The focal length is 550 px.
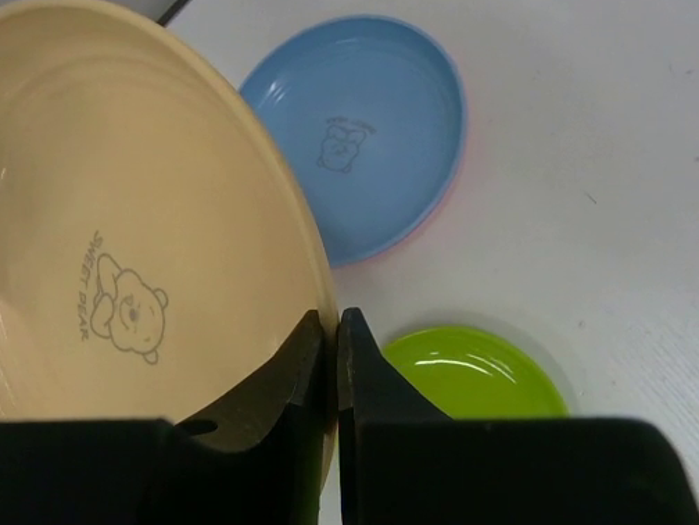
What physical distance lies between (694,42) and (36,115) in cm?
37.5

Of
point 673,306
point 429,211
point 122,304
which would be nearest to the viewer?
point 122,304

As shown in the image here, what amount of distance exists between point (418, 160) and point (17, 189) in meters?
0.257

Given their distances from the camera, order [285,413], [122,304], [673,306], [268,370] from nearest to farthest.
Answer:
1. [285,413]
2. [268,370]
3. [122,304]
4. [673,306]

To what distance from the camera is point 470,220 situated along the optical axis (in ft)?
1.239

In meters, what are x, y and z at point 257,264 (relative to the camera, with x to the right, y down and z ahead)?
(-0.027, 0.001, 0.163)

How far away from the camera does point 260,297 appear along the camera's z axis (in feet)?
0.541

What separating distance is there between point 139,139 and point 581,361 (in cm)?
28.4

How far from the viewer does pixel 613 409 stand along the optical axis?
324 millimetres

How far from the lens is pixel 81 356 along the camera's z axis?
0.680ft

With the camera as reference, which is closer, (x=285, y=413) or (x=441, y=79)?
(x=285, y=413)

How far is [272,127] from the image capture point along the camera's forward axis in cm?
44.7

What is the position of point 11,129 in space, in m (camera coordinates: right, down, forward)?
(-0.118, -0.046, 0.190)

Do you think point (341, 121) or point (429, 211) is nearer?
point (429, 211)

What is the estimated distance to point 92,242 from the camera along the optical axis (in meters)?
0.193

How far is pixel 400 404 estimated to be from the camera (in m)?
0.083

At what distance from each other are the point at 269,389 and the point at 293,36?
0.395 metres

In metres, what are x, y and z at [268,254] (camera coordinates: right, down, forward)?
(-0.024, -0.002, 0.159)

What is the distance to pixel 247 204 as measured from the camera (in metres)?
0.159

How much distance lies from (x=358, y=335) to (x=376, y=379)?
0.027 m

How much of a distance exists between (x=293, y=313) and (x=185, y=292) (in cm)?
4.3

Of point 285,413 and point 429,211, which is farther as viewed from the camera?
point 429,211

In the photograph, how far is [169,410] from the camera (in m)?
0.191
